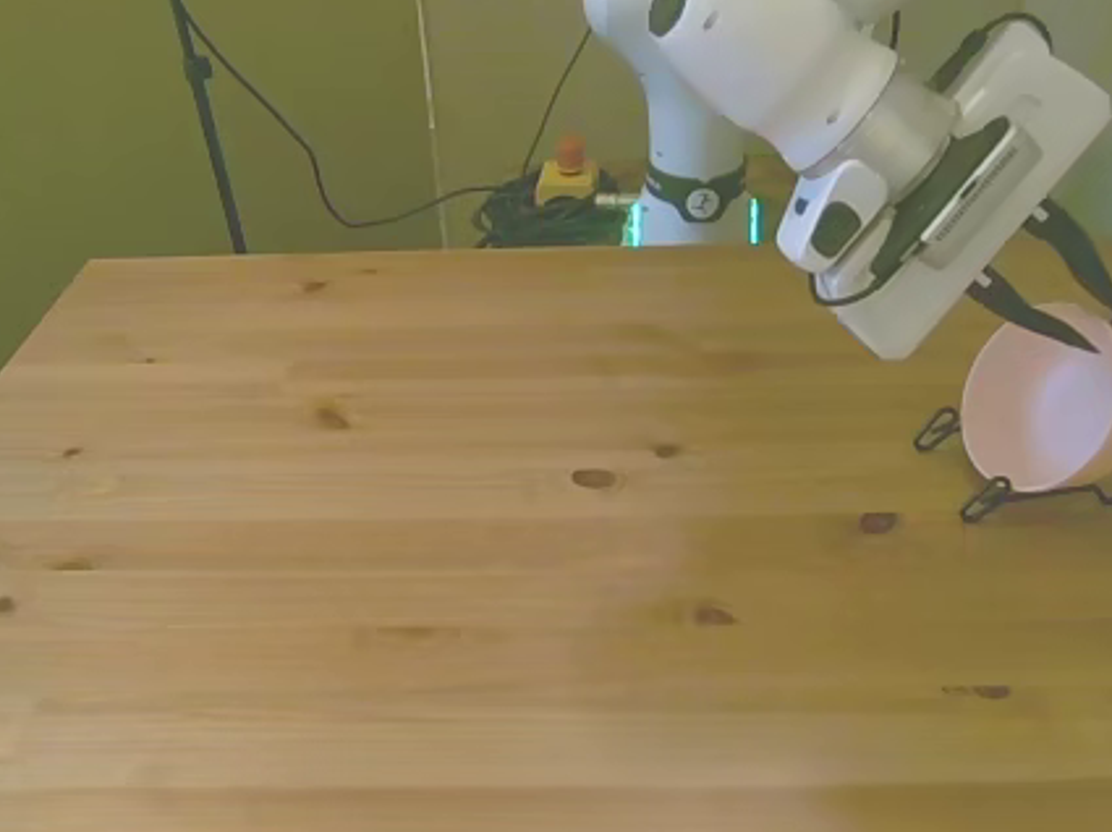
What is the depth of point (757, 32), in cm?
55.9
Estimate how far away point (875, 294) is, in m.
0.620
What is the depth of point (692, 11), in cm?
56.4
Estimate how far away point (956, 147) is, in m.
0.593
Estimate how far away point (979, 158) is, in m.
0.603
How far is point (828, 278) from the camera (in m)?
0.612
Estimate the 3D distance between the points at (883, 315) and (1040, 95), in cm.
15.2
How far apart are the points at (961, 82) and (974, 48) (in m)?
0.020
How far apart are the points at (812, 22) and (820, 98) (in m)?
0.041
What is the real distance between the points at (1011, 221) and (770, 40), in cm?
18.5
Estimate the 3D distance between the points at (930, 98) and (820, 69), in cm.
6.9
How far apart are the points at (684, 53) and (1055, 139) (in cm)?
22.3
